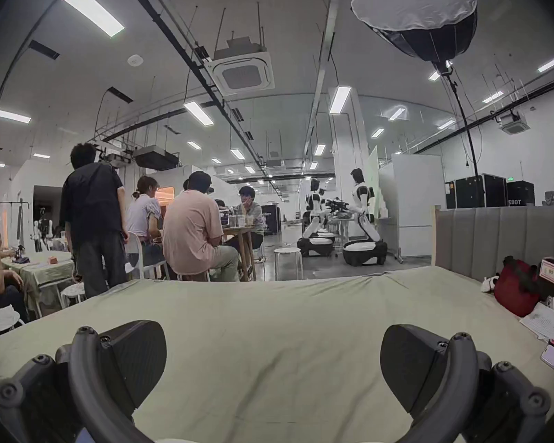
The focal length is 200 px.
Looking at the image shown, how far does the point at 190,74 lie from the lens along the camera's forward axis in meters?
3.749

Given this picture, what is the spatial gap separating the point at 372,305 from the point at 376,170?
11.414 feet

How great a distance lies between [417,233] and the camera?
268.7 cm

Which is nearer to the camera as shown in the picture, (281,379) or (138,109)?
(281,379)

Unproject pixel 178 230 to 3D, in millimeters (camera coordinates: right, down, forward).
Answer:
(-732, 58, 1346)

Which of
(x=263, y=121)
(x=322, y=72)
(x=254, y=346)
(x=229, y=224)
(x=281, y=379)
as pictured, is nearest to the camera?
(x=281, y=379)

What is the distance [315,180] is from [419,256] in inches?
97.91

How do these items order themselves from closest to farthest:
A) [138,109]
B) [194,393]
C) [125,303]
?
[194,393] → [125,303] → [138,109]

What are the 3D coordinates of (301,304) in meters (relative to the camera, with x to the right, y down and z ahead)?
(0.097, 0.320, 0.713)

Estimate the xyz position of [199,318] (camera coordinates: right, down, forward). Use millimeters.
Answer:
(-278, 343, 607)

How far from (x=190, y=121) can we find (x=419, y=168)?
6.825 meters

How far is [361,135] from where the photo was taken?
547.2cm

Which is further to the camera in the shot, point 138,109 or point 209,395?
point 138,109

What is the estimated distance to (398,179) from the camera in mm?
2736

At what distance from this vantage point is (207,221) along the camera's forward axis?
145.5 cm

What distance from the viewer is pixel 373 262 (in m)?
2.762

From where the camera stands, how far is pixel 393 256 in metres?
3.106

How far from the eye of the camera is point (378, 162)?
3371 millimetres

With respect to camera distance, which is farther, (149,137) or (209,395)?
(149,137)

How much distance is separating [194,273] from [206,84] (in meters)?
3.692

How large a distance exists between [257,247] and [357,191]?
174.2 centimetres

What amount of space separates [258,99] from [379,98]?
4.254 m

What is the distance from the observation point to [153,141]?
232.05 inches
